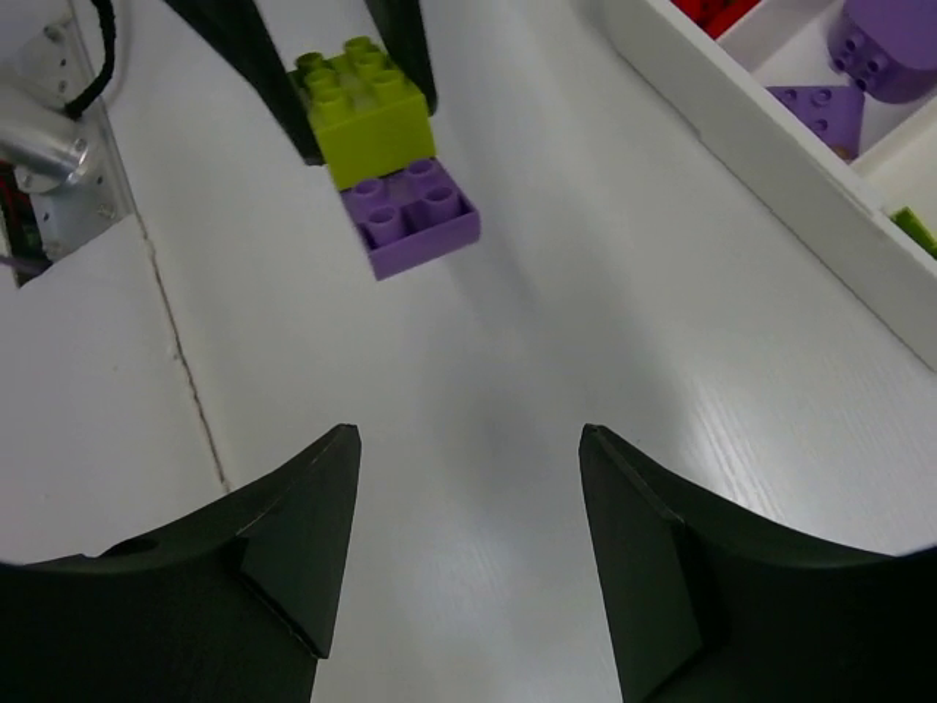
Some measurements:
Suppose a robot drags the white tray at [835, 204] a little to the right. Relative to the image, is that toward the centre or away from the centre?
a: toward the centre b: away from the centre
b: away from the centre
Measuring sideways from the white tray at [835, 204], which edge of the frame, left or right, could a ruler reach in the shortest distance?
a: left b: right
b: right
